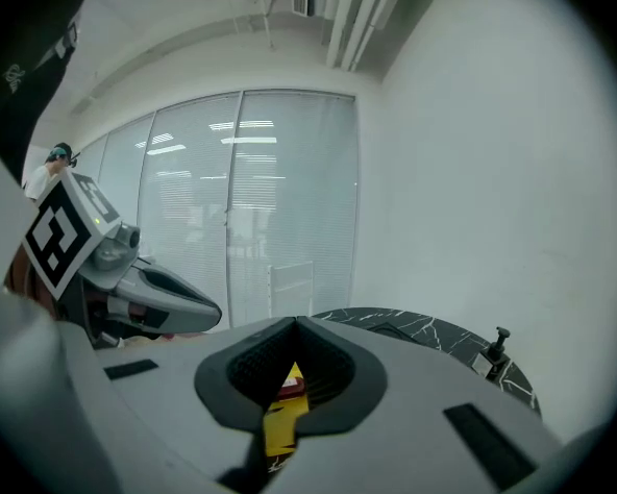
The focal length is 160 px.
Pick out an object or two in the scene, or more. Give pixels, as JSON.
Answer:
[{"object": "red cap", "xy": [292, 389]}, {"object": "sheet", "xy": [276, 426]}]

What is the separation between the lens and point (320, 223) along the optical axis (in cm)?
127.8

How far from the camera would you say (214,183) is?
1.155 metres

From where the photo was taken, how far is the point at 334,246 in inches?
51.62

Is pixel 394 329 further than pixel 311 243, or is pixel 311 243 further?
pixel 311 243

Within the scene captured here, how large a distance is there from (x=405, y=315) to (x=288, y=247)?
947mm

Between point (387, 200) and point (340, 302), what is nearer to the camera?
point (387, 200)

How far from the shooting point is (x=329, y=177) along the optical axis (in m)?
1.234

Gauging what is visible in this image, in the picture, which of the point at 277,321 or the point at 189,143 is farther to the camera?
the point at 189,143

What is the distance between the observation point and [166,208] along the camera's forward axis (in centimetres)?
114.3

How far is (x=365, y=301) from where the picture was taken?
4.191 feet

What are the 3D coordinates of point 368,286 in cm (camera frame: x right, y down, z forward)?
(50.3, 32.9, 127.0)

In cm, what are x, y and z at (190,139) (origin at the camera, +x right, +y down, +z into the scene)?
(-110.9, -101.5, 107.0)

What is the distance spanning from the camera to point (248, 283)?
4.275ft

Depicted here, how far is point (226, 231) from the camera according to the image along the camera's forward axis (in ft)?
4.012

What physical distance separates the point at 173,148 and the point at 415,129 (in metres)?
2.059

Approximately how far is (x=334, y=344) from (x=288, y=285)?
0.858 meters

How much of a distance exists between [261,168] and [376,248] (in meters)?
1.153
